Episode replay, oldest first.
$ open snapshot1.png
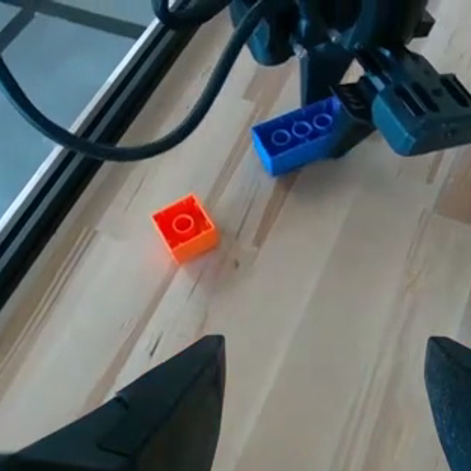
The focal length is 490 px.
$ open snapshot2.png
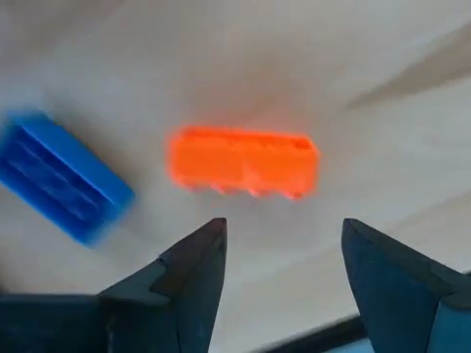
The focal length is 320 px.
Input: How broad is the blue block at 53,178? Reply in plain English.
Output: Just about 1.5 inches.
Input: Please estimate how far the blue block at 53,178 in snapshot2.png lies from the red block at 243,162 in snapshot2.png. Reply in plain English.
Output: That's roughly 3.8 inches.
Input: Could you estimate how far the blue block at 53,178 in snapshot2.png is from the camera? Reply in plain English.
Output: Depth: 6.0 inches.
